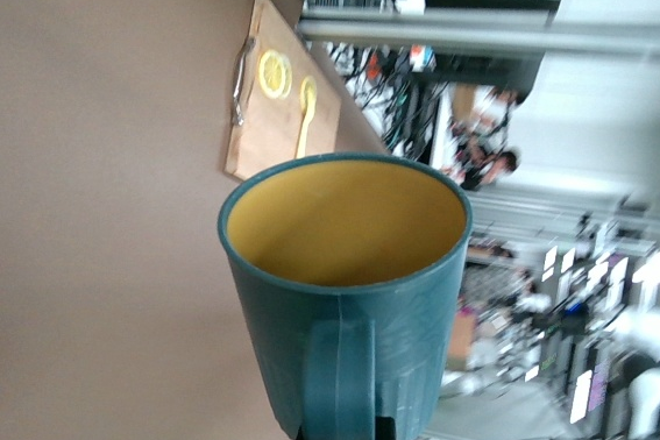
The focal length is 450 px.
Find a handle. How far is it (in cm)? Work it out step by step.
Location: (340, 370)
Endpoints: (304, 419), (374, 419)
Span in pixels = 374 − 304 = 70 px
Actual span ≈ 1.7 cm
Depth = focal length × actual span / span in pixels = 450 × 1.7 / 70 = 10.9 cm
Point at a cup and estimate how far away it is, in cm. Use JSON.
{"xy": [345, 246], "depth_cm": 18.9}
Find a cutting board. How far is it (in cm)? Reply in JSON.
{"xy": [262, 143], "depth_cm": 63.8}
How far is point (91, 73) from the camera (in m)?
0.374
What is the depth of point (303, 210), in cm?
17.5
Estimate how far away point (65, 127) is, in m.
0.359
